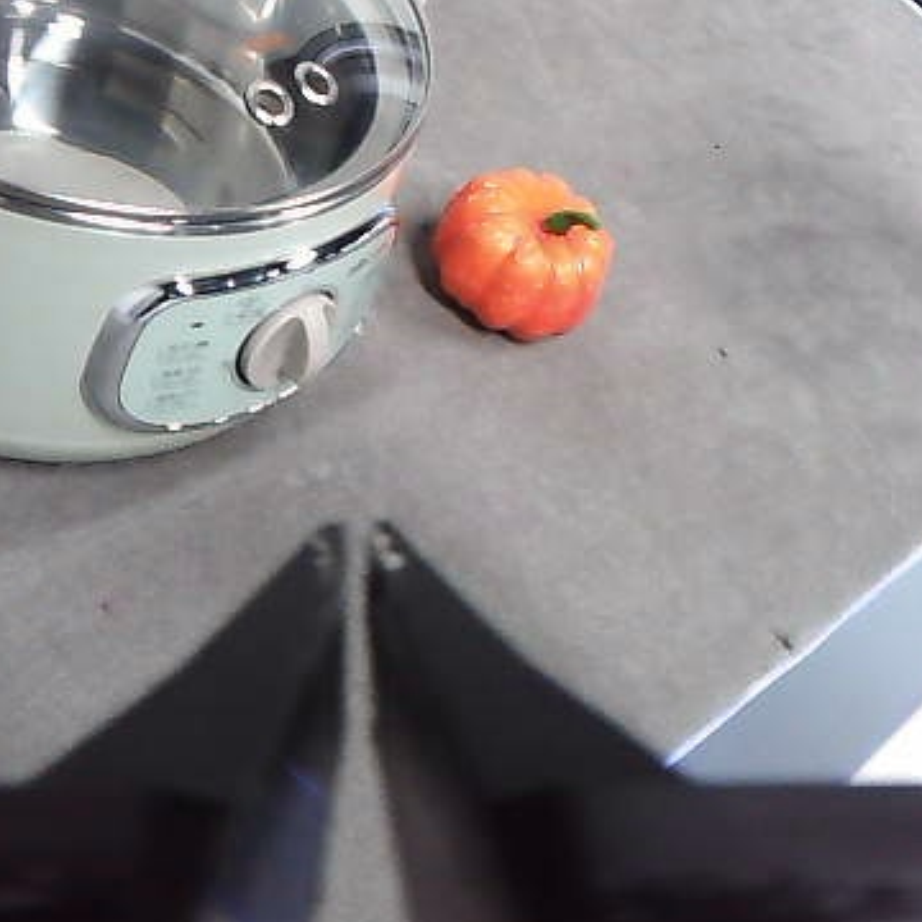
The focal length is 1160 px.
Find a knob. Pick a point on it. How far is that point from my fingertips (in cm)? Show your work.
Where the fingertips would meet: pixel (355, 561), depth ~ 13.3 cm
Knob: pixel (290, 344), depth ~ 38.0 cm
Ahead = object depth - fingertip depth = 38.0 - 13.3 = 24.7 cm
Right of the fingertips ~ -2.2 cm
Down from the fingertips ~ -2.1 cm
Straight-line distance = sqrt(ahead**2 + right**2 + down**2) = sqrt(24.7**2 + (-2.2)**2 + (-2.1)**2) = 24.9 cm
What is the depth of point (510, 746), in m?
0.083
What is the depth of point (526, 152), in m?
0.649
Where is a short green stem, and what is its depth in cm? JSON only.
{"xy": [562, 221], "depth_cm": 51.8}
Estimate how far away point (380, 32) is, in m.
0.446
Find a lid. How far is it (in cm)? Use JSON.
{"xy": [44, 62], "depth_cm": 48.6}
